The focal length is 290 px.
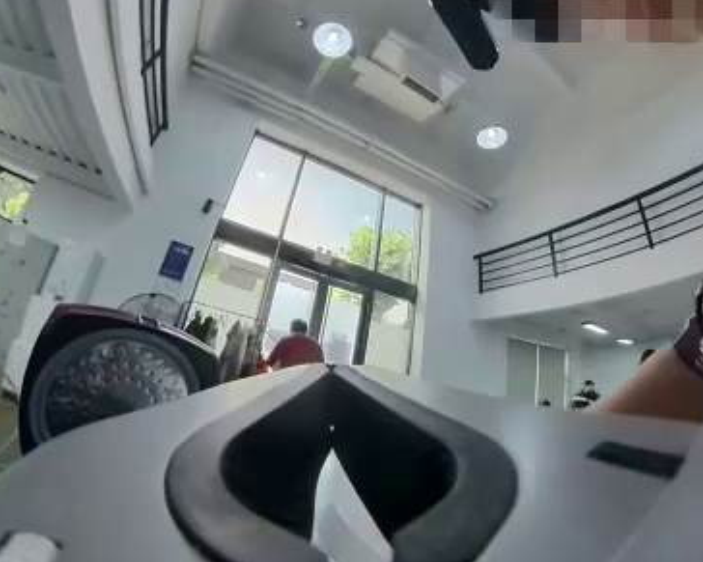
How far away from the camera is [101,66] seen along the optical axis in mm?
1170

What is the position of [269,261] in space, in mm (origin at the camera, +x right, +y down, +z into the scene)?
(-1182, -261, 4103)

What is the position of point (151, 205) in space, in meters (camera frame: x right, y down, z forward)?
(-2.531, -0.875, 3.104)

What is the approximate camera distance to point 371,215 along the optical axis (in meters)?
5.342

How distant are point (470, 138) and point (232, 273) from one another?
5.332 meters

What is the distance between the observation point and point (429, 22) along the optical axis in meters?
3.309

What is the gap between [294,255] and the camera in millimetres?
4359

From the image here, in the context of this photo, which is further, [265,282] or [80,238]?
[265,282]

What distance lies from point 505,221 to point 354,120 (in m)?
3.632

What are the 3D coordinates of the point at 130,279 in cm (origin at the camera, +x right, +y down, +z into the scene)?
(-255.4, 7.3, 287.8)

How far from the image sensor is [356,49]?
3675 millimetres

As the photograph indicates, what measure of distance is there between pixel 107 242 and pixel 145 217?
1.863 feet

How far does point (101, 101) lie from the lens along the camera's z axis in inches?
54.83

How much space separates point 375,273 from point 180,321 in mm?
3205

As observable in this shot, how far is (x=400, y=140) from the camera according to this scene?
515.4cm

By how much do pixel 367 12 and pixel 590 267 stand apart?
5238 mm

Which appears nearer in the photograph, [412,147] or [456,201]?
[412,147]

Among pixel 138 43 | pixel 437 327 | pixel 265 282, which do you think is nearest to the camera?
pixel 138 43

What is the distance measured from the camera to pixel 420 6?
3075 mm

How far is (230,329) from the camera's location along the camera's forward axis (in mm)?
3426

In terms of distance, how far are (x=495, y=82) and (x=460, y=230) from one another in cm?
304.9

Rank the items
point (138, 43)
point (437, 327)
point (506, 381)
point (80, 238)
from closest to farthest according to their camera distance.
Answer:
point (138, 43) → point (80, 238) → point (437, 327) → point (506, 381)

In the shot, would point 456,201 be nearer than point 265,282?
No
